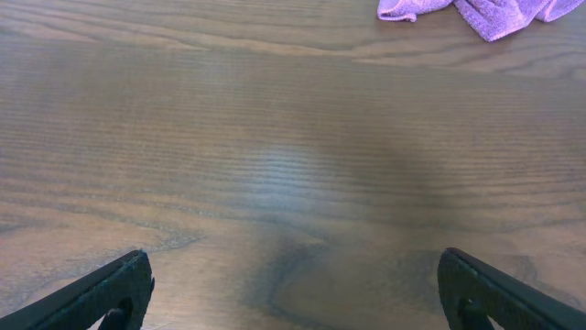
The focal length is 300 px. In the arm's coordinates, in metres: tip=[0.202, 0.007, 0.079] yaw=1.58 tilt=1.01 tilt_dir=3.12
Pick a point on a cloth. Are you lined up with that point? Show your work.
Cloth: pixel (497, 17)
Spot straight below the gripper: (282, 310)
Error right in the picture: about 0.217 m
Error up in the picture: about 0.276 m
Picture right, in the arm's axes = (cos(yaw), sin(yaw)) = (cos(1.58), sin(1.58)) = (-0.009, 1.000)
Picture up, in the arm's axes = (-sin(yaw), cos(yaw)) = (-1.000, -0.009)
Move = error right * picture right + error up * picture up = 0.217 * (-0.009, 1.000) + 0.276 * (-1.000, -0.009) = (-0.278, 0.215) m
Target = tip + move = (0.202, 0.007) + (-0.278, 0.215) = (-0.076, 0.222) m
Distance to move = sqrt((-0.278)^2 + 0.215^2) = 0.351 m
Lined up (within 0.02 m)? 0.351 >= 0.02, so no
